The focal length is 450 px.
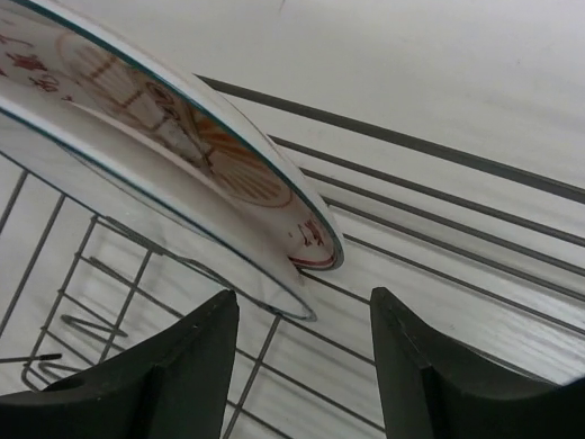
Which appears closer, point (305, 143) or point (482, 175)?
point (482, 175)

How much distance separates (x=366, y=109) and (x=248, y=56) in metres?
0.107

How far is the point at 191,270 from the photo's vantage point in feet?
1.060

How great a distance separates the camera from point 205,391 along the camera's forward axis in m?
0.104

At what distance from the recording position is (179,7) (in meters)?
0.384

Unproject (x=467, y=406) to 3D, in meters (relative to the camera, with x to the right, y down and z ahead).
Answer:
(0.020, 0.022, 0.050)

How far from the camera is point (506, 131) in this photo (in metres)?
0.263

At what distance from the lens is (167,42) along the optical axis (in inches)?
14.95

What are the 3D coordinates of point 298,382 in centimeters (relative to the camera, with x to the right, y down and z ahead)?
(0.4, 10.2, 27.5)

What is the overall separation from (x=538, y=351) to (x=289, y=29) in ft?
0.900

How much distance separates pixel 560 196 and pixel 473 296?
0.248 ft

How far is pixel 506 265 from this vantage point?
0.247 m

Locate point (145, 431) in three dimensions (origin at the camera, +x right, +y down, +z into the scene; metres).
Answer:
(-0.023, 0.033, 0.069)

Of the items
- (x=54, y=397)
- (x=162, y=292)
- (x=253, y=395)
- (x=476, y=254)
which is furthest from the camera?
(x=162, y=292)

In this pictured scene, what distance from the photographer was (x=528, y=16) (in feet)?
0.900

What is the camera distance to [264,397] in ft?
0.926

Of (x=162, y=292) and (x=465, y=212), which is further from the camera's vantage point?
(x=162, y=292)

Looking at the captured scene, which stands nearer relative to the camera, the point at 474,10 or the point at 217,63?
the point at 474,10

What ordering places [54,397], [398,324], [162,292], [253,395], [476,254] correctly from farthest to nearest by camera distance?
[162,292] > [253,395] > [476,254] > [398,324] > [54,397]

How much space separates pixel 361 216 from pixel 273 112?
0.340ft

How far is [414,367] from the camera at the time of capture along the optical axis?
0.258ft

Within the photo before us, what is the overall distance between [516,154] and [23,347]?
0.395 metres

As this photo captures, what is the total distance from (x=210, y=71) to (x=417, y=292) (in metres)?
0.231
